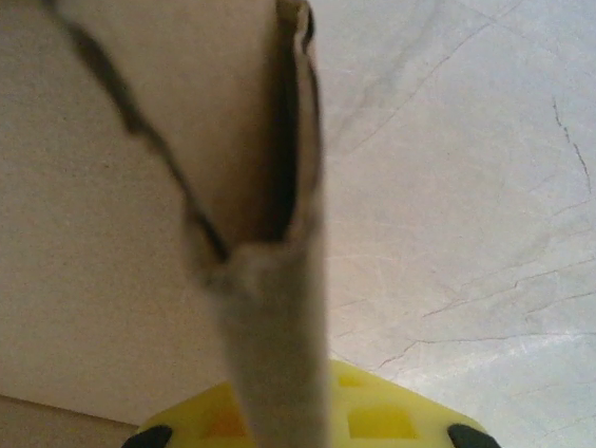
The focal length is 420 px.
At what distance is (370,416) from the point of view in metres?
0.071

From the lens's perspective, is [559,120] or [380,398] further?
[559,120]

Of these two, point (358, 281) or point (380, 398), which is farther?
point (358, 281)

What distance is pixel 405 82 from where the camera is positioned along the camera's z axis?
0.196m

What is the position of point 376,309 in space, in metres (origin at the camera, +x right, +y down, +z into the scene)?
(0.044, 0.048, 0.232)

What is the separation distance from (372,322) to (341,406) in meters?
0.171

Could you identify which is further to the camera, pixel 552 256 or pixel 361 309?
pixel 361 309

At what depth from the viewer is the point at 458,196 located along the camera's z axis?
0.202 meters

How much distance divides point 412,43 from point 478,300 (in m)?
0.131

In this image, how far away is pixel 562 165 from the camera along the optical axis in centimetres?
18.4

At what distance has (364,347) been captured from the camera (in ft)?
0.791

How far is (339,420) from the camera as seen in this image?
0.067m

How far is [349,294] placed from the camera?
0.772 ft

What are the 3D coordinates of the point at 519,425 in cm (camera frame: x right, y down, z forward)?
(12.1, 11.0, 22.3)

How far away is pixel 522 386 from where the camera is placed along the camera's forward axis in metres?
0.217

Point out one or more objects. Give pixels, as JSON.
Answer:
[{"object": "folded double wall", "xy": [276, 319]}]

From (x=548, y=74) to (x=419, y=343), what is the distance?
0.147 metres
